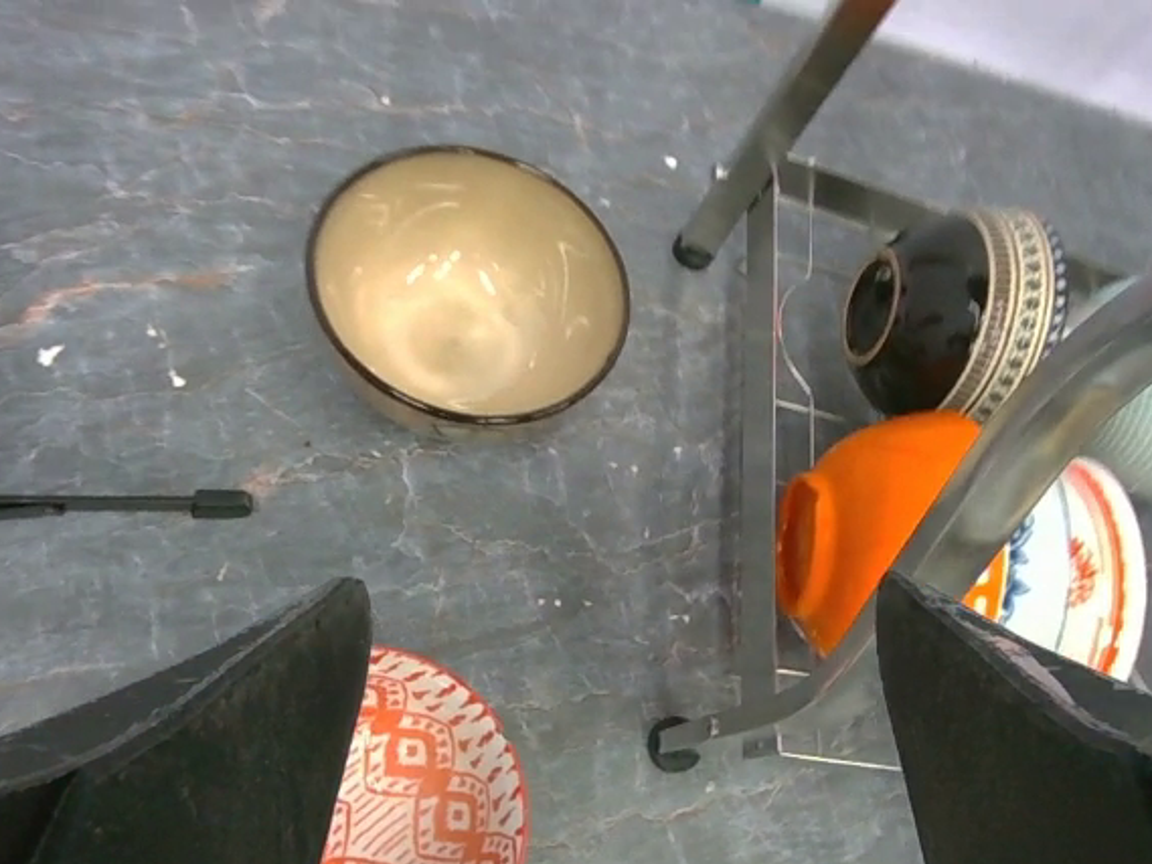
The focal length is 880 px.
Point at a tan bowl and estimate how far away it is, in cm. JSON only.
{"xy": [470, 290], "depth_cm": 40.4}
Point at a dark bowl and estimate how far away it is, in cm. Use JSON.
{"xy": [944, 304], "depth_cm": 36.2}
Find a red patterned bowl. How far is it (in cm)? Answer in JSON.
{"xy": [416, 820], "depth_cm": 32.3}
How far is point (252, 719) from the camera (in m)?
0.10
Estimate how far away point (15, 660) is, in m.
0.31
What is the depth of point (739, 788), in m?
0.38
